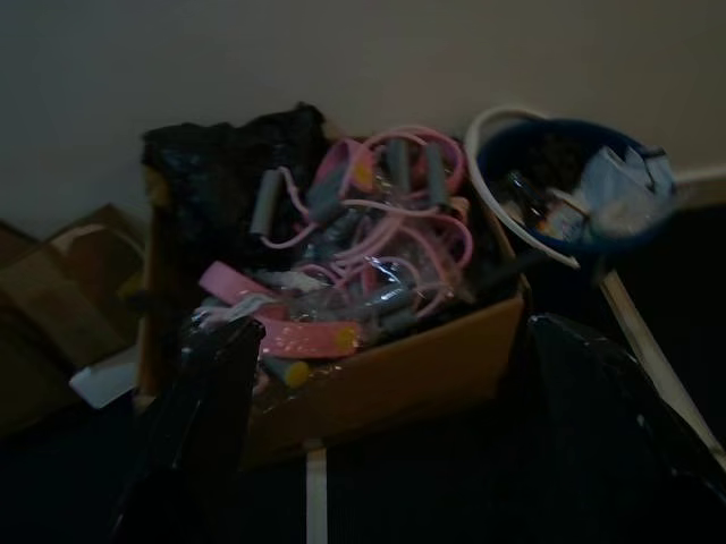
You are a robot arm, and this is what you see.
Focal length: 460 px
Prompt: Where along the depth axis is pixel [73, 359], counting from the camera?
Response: That's 0.831 m.

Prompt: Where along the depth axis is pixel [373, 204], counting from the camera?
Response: That's 0.621 m.

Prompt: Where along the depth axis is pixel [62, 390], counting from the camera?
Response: That's 0.883 m.

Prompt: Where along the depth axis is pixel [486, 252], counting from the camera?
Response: That's 0.666 m.

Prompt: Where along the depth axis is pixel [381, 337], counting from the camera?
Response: That's 0.596 m.

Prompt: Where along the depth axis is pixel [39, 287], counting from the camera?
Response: That's 0.743 m.

